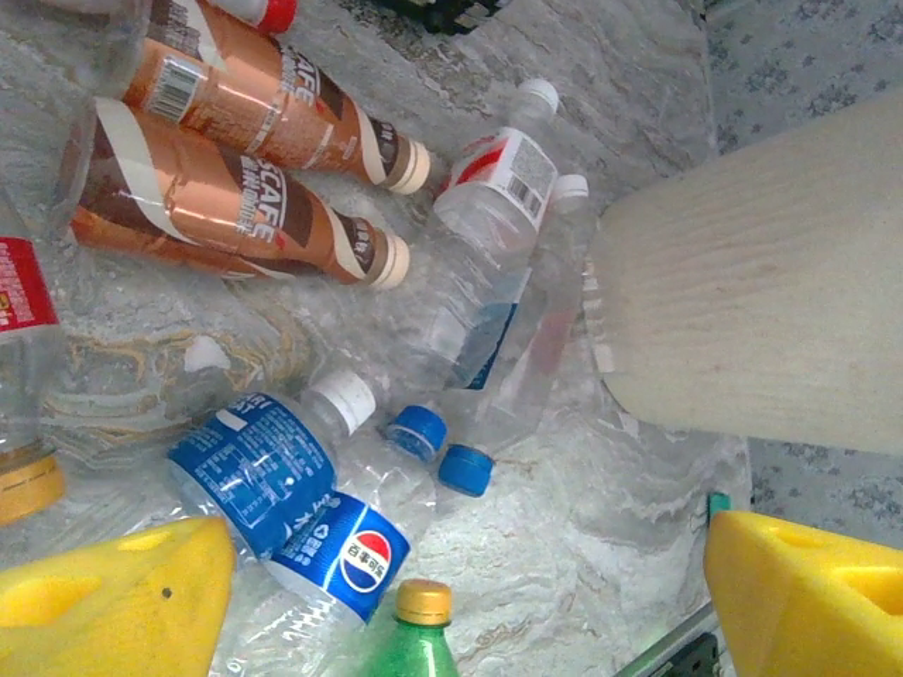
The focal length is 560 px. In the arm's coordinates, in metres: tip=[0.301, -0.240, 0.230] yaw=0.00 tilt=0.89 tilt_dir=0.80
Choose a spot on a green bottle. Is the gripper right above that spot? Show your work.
Green bottle: pixel (415, 652)
Where the gripper would land: (199, 473)
Gap right in the image ≈ 0.118 m
Gap up in the image ≈ -0.100 m
Image right, in the arm's axes = (cos(yaw), sin(yaw)) = (cos(0.00), sin(0.00)) = (1.000, 0.000)
Image up, in the arm's axes = (-sin(yaw), cos(yaw)) = (0.000, 1.000)
Move = gap right · image right + gap up · image up = 0.118 · (1.000, 0.000) + (-0.100) · (0.000, 1.000) = (0.118, -0.100) m
New position = tip + move = (0.301, -0.240) + (0.118, -0.100) = (0.419, -0.340) m
Distance to move = √(0.118² + (-0.100)²) = 0.155 m
Lined up (within 0.02 m)? 0.155 ≥ 0.02, so no
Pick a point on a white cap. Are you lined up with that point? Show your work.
White cap: pixel (353, 398)
Where the gripper would land: (199, 473)
Gap right in the image ≈ 0.071 m
Gap up in the image ≈ 0.032 m
Image right, in the arm's axes = (cos(yaw), sin(yaw)) = (cos(0.00), sin(0.00)) = (1.000, 0.000)
Image up, in the arm's axes = (-sin(yaw), cos(yaw)) = (0.000, 1.000)
Move = gap right · image right + gap up · image up = 0.071 · (1.000, 0.000) + 0.032 · (0.000, 1.000) = (0.071, 0.032) m
New position = tip + move = (0.301, -0.240) + (0.071, 0.032) = (0.372, -0.208) m
Distance to move = √(0.071² + 0.032²) = 0.078 m
Lined up (within 0.02 m)? 0.078 ≥ 0.02, so no
